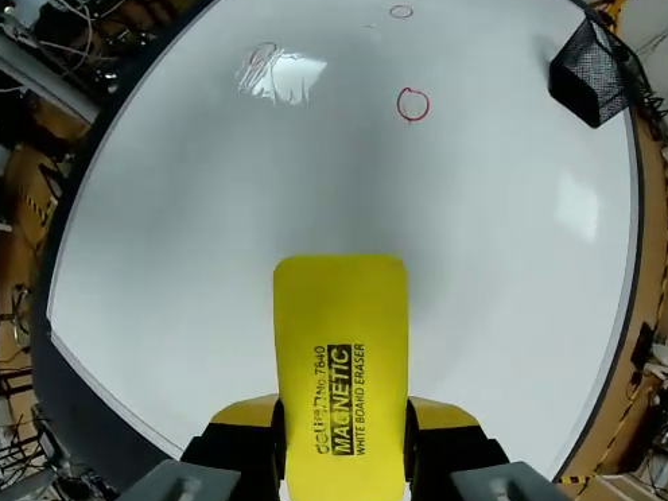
Query: what is distance between the surface at [326, 199] and the surface at [480, 222]
Result: ~111 millimeters
Query: At what distance from the camera does the surface at [326, 199] appear?
Result: ~196 millimeters
Query: What distance separates the surface at [319, 101] from the surface at [435, 282]?
Result: ~166 millimeters
Query: Does the gap between the lens and the surface at [407, 186] exceed 100 millimeters? Yes or no?
Result: Yes
Query: How much distance separates the camera from the surface at [529, 428]?
Result: ~157 millimeters
Query: Range to the surface at [319, 101]?
Result: ~210 millimeters
Query: Find the depth of the surface at [498, 488].
Result: ~38 millimeters
Query: Estimate the real-world distance between the surface at [498, 488] and the surface at [407, 186].
Result: ~184 millimeters
